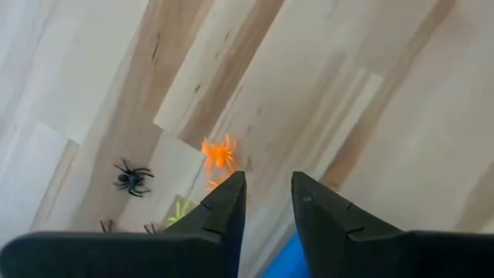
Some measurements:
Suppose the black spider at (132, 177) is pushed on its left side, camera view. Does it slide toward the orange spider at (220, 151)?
Yes
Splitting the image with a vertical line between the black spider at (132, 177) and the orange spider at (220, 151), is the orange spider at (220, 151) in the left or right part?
Right
